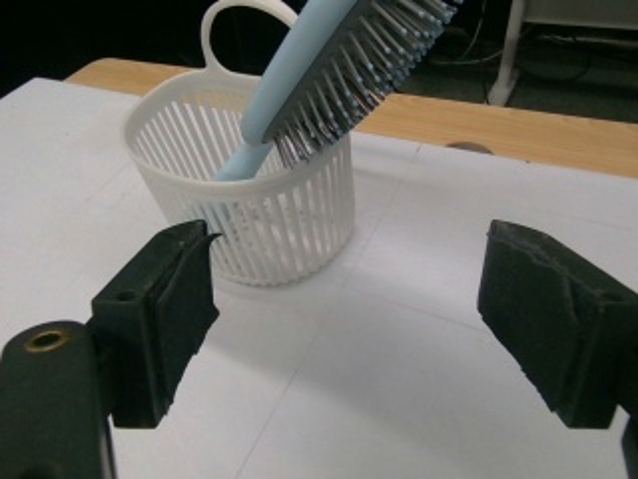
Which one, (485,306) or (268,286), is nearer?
(485,306)

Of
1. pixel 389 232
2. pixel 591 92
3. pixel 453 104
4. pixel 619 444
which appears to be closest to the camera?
pixel 619 444

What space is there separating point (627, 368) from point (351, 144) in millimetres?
311

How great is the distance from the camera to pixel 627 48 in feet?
5.316

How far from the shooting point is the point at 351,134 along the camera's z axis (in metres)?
0.372

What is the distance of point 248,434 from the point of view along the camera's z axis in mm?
214

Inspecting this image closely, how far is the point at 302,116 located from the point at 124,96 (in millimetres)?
383

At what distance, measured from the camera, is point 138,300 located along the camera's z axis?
0.222ft

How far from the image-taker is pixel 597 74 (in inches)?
62.86

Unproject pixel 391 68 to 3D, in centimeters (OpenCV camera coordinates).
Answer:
(2.6, -6.2, 15.8)

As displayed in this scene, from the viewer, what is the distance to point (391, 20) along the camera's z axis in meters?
0.148

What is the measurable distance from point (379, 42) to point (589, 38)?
1970 millimetres

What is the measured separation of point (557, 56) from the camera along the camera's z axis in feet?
5.602

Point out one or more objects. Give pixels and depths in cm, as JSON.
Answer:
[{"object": "basket", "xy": [250, 188], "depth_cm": 20.1}, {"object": "hairbrush", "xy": [349, 54], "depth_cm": 16.0}]

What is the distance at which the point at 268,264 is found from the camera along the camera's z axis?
25.0 centimetres

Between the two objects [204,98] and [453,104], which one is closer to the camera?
[204,98]

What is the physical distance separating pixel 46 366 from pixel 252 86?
239 millimetres

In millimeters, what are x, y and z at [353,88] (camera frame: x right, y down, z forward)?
(14, -60, 173)
